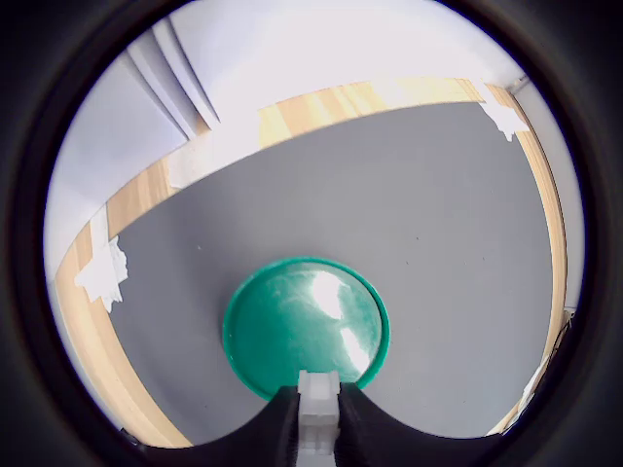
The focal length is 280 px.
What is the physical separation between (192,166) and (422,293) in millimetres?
151

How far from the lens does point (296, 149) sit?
144mm

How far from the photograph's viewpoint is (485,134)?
0.16 m

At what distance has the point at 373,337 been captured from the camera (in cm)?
13.5

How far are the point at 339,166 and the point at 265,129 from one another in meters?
0.05

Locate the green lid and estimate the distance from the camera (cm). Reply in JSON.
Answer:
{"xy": [305, 326], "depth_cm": 13.4}

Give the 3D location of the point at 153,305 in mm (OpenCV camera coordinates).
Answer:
(-97, 38, 132)

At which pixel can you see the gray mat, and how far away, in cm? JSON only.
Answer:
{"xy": [439, 213], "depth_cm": 14.7}

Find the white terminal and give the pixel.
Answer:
[316,409]

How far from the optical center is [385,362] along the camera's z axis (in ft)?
0.45

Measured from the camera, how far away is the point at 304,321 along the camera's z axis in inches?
5.27

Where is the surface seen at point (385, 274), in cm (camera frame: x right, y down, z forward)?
(3.8, 1.8, 14.2)

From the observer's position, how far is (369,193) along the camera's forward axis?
0.475 ft

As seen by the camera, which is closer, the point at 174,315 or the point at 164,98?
the point at 164,98

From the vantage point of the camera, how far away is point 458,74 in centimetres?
15.3

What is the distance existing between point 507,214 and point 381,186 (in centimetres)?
11.2

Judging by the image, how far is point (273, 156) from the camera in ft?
0.47

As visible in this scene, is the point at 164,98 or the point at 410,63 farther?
the point at 410,63

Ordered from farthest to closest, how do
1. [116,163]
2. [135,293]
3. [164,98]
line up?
[135,293] > [116,163] > [164,98]

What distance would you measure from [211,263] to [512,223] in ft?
0.69
